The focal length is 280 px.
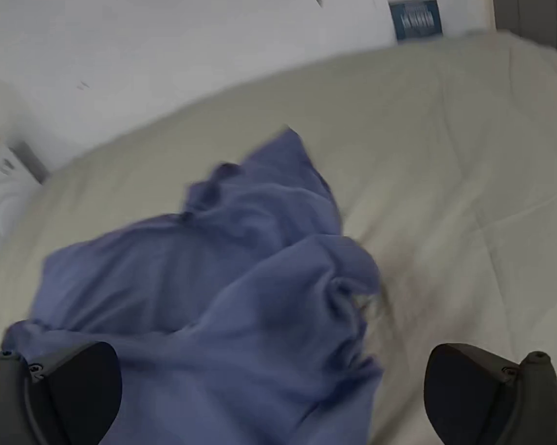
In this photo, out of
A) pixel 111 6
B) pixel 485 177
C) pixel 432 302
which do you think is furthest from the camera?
pixel 111 6

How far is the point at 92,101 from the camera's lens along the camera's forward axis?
0.927 m

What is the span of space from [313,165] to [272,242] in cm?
14.7

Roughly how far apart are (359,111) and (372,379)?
1.331 ft

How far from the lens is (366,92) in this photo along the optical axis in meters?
0.478

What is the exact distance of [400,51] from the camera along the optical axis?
23.30 inches

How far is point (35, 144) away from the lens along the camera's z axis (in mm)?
1076

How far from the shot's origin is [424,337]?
0.194 m

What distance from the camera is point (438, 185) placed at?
282 millimetres

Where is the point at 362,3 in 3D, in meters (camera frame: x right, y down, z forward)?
(0.270, -0.693, 0.671)

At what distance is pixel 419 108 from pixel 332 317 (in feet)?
1.189

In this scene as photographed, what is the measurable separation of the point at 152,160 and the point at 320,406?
0.615 m

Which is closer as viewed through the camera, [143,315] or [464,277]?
[464,277]

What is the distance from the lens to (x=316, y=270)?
0.236 meters

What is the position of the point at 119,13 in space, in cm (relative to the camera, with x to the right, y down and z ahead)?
(-55.9, -73.1, 67.7)

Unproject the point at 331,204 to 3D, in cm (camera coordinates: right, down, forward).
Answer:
(5.8, -2.0, 29.9)

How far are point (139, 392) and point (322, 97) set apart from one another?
0.565 m

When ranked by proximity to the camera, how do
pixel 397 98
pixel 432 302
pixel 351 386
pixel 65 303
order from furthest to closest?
1. pixel 397 98
2. pixel 65 303
3. pixel 432 302
4. pixel 351 386

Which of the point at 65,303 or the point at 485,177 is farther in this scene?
the point at 65,303

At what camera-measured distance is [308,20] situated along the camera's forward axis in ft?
2.393

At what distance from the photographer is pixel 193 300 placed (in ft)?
0.936

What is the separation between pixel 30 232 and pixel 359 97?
1013mm

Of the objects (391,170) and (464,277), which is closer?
(464,277)
